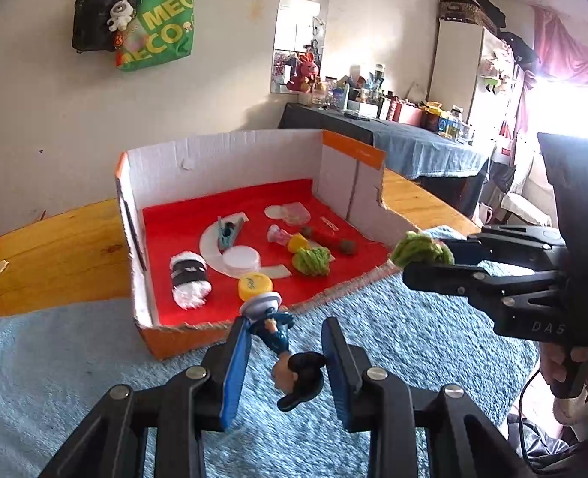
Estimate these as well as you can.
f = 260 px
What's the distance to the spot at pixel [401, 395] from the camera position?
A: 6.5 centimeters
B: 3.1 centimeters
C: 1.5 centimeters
A
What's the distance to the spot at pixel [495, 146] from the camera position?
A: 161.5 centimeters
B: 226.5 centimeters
A
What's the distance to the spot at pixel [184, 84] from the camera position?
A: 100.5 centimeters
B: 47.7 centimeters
A
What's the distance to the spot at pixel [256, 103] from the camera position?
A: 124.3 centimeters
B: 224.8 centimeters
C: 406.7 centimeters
A
